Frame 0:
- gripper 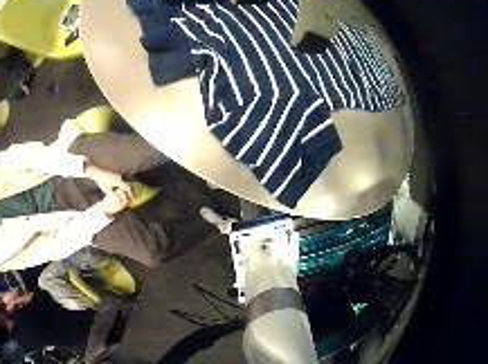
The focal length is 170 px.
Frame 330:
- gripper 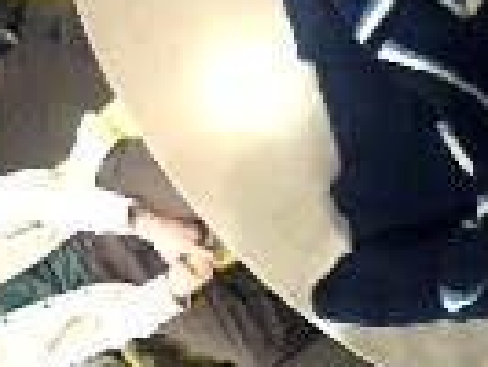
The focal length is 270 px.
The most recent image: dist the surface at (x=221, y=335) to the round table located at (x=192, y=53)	55.2cm
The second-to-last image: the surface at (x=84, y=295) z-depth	59.9cm
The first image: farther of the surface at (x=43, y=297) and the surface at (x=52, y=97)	the surface at (x=52, y=97)
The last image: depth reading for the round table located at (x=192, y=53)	17.4cm
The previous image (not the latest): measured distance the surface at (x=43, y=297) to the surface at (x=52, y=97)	177.7cm
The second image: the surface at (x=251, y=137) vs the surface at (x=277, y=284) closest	the surface at (x=251, y=137)
